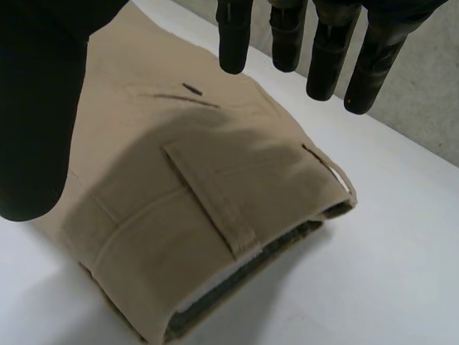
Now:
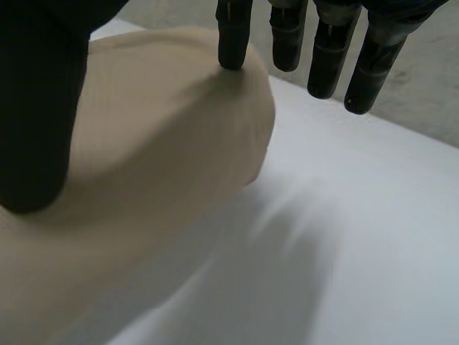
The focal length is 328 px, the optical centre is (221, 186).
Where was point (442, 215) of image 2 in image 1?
[375, 183]
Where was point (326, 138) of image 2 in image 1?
[295, 109]
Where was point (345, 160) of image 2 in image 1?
[306, 130]
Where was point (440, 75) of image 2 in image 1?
[401, 70]
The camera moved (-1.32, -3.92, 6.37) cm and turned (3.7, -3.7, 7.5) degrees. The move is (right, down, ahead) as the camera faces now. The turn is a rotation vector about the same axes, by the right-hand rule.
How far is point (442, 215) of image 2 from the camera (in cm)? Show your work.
Match in image 1: (375, 183)
Lens distortion: small
Corrected for the turn = (375, 183) rotated by (-3.7, 3.7, -7.5) degrees = (401, 182)
Parallax in x = 401 - 442 = -41 px
Pixels from centre = 401 - 221 = 180 px
Depth = (focal length × move right - pixels from centre × move ahead) / parallax = (328 × (-1.32) - 180 × 6.37) / (-41) = (-432.96 - 1146.6) / (-41) = -1579.56 / (-41) = 38.5 cm
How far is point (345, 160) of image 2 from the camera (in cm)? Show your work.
Match in image 1: (306, 130)
Lens distortion: small
Corrected for the turn = (306, 130) rotated by (-3.7, 3.7, -7.5) degrees = (321, 139)
Parallax in x = 321 - 345 = -24 px
Pixels from centre = 321 - 221 = 100 px
Depth = (focal length × move right - pixels from centre × move ahead) / parallax = (328 × (-1.32) - 100 × 6.37) / (-24) = (-432.96 - 637) / (-24) = -1069.96 / (-24) = 44.6 cm
